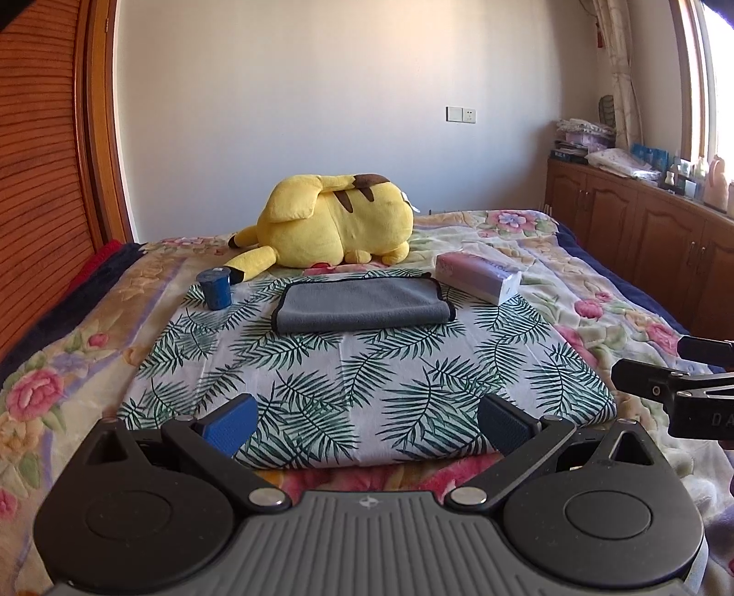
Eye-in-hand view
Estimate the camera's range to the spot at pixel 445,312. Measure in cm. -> 53.7 cm
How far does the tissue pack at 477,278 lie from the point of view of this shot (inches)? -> 24.3 in
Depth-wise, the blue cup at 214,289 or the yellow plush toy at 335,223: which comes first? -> the blue cup
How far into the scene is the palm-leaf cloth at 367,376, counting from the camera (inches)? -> 17.5 in
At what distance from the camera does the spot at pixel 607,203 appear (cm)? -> 130.1 cm
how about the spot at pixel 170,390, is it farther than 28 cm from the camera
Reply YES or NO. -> YES
